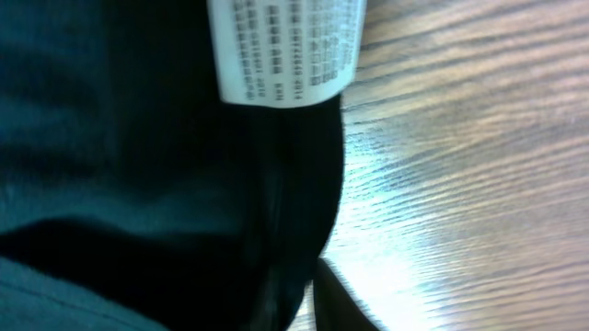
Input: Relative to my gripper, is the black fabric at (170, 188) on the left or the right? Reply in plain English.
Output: It's left for the black fabric at (170, 188).
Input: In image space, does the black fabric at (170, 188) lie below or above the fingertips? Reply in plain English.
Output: In the picture, the black fabric at (170, 188) is above the fingertips.
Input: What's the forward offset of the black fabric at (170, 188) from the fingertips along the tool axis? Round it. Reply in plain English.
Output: About 5 cm.
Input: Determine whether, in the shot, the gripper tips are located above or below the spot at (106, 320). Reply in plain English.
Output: In the shot, the gripper tips are above the spot at (106, 320).
